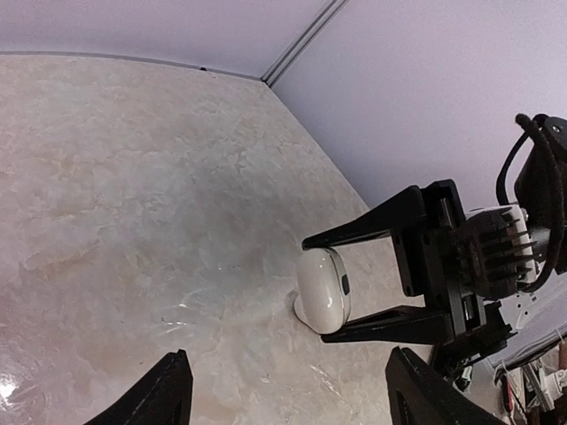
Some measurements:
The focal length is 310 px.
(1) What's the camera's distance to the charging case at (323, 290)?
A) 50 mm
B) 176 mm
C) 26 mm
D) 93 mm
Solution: B
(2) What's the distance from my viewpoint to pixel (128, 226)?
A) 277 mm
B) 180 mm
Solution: A
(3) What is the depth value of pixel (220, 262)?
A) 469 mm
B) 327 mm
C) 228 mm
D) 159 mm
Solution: B
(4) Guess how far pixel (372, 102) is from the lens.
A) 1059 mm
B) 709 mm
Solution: B
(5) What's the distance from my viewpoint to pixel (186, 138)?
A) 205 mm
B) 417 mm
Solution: B
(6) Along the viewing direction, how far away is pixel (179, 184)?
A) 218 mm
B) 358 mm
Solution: B
